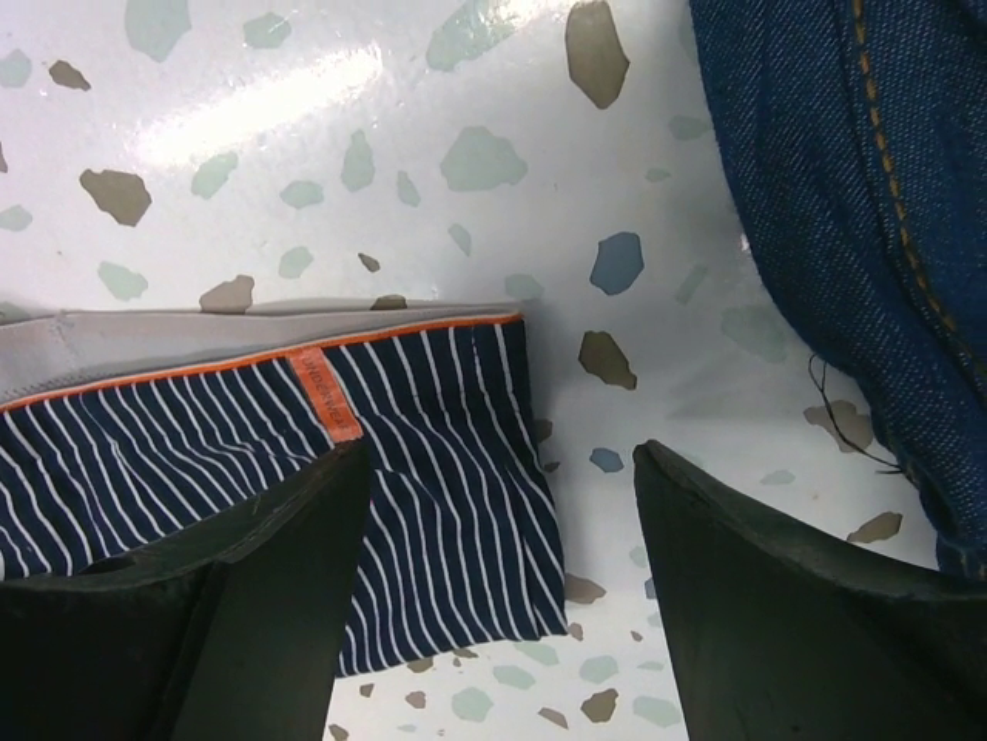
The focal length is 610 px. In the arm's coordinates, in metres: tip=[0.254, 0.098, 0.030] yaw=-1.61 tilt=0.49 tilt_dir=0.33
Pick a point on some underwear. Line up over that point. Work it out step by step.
Underwear: pixel (432, 510)
Spot straight below the gripper: (512, 421)
Error right in the image ≈ -0.025 m
Error up in the image ≈ -0.033 m
Image right, in the arm's axes = (cos(yaw), sin(yaw)) = (cos(-1.61), sin(-1.61)) = (-0.039, -0.999)
Image up, in the arm's axes = (-sin(yaw), cos(yaw)) = (0.999, -0.039)
Move = error right · image right + error up · image up = -0.025 · (-0.039, -0.999) + (-0.033) · (0.999, -0.039) = (-0.032, 0.026) m
Goal = tip + move = (0.254, 0.098) + (-0.032, 0.026) = (0.222, 0.124) m
Distance to move = √((-0.032)² + 0.026²) = 0.041 m
Lined up before moving (within 0.02 m)? 0.041 ≥ 0.02, so no
